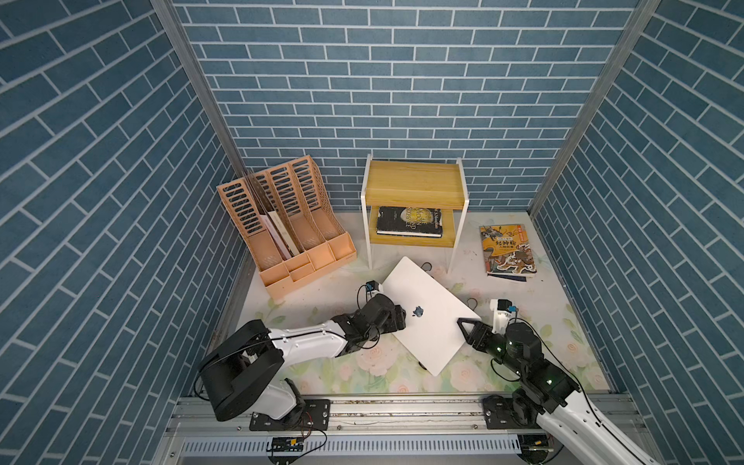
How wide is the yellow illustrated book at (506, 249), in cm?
17.2
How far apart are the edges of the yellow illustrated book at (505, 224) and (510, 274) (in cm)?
22.1
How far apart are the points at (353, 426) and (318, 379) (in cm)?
15.8
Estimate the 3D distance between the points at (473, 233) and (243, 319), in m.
0.906
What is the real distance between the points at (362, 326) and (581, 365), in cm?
67.2
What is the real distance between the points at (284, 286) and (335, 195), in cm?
44.2
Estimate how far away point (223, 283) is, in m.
0.989
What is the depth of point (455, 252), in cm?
93.0
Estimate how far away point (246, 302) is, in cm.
96.4
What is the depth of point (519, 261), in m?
1.042
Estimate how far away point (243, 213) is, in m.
1.033
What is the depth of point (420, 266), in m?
0.911
